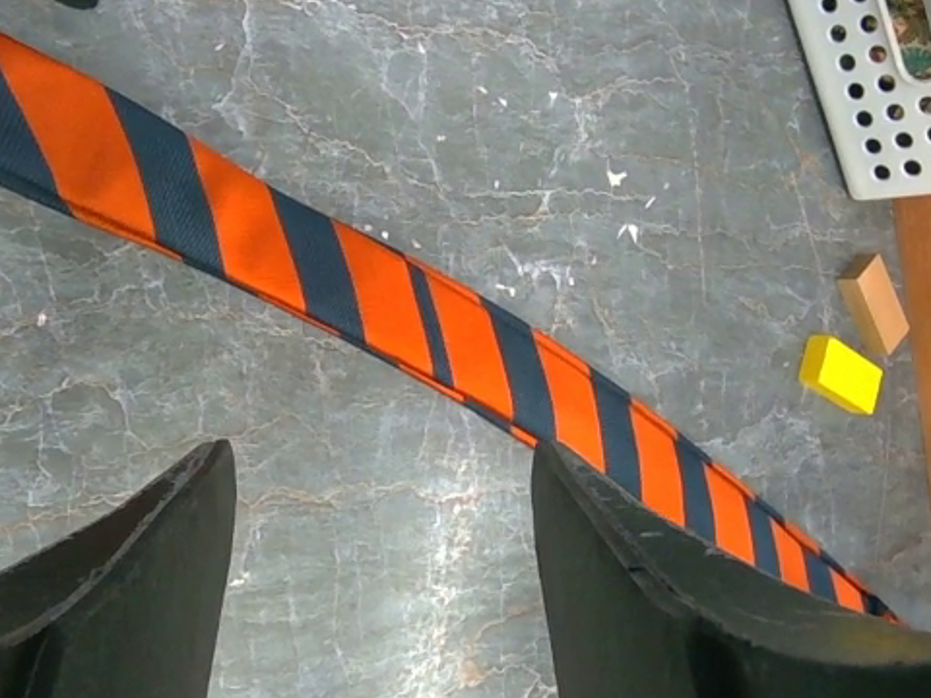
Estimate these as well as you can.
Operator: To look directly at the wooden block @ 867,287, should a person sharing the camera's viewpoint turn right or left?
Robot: right
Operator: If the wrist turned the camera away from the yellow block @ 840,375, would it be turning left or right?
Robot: left
